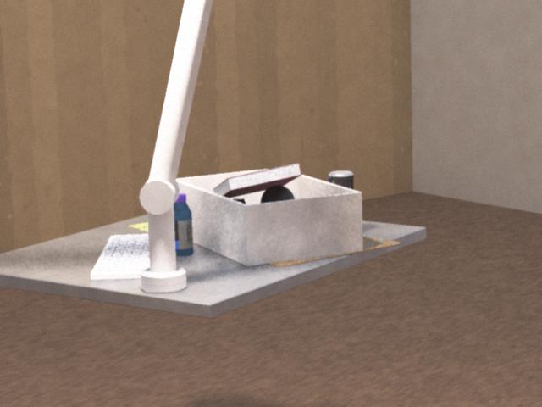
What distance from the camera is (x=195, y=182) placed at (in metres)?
3.48

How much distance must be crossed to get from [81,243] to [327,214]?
0.56 m

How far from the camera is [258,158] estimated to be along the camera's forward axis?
7.26 metres

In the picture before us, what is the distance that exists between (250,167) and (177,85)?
170.62 inches

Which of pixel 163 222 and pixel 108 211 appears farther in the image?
pixel 108 211

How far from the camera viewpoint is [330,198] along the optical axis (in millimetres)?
3212

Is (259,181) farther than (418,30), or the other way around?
(418,30)

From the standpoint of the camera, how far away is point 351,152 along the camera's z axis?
759.6 centimetres

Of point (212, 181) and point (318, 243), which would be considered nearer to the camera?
point (318, 243)

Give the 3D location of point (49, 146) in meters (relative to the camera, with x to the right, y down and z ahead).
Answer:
(-0.911, -0.235, 6.581)

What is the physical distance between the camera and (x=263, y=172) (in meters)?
3.27

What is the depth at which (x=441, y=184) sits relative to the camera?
7704 millimetres

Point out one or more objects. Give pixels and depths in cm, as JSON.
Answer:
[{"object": "keyboard", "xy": [123, 258], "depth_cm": 319.1}, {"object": "bottle", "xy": [183, 227], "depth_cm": 326.0}]

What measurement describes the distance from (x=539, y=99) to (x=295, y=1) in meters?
1.19

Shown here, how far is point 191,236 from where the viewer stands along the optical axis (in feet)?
10.76

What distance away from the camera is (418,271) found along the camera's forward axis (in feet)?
20.20

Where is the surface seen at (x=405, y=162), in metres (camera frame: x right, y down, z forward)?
(0.656, -0.201, 7.816)

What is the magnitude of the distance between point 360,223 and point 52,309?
2.70m
